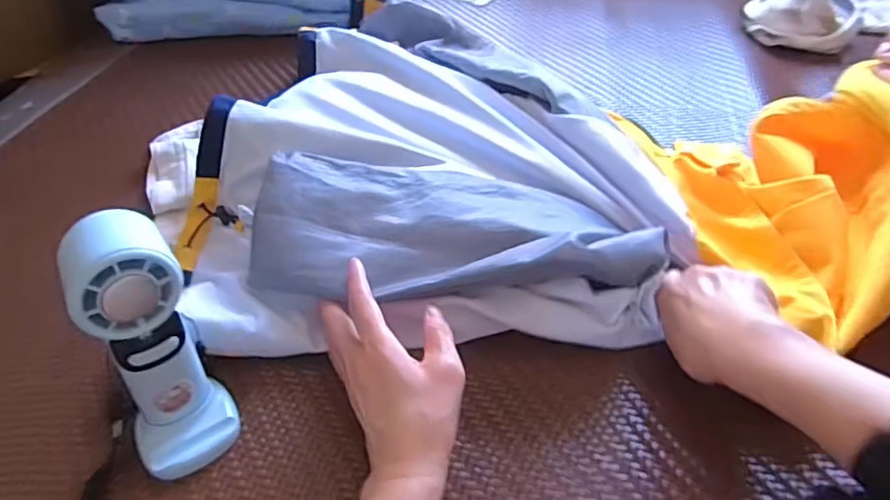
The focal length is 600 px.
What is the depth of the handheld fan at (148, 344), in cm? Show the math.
Edges: (82, 216), (208, 466)
Real size ≈ 17.6 cm
Size in the image = √((208 − 82)² + (466 − 216)²) = 280 px
Distance = focal length × real size / size in the image = 600 × 17.6 / 280 = 37.7 cm
